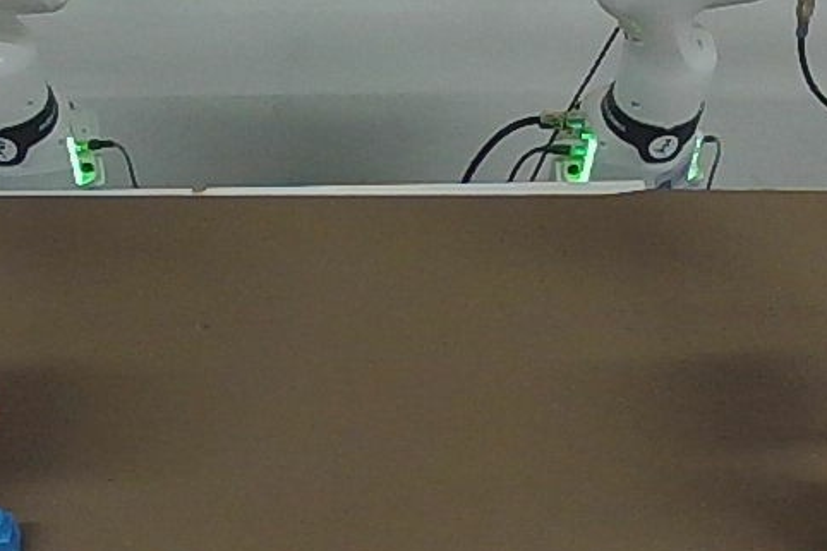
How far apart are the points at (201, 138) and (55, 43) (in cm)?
30.5
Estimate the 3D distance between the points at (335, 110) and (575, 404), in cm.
104.3
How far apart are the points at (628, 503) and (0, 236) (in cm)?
75.0
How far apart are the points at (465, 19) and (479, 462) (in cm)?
103.2
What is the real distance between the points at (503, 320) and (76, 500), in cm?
48.5
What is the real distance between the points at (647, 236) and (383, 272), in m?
0.31
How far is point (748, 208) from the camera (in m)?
1.24
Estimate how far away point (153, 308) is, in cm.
114.2
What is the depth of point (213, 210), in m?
1.23
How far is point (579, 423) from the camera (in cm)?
106.7
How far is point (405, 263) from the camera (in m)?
1.19
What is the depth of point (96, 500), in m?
1.00
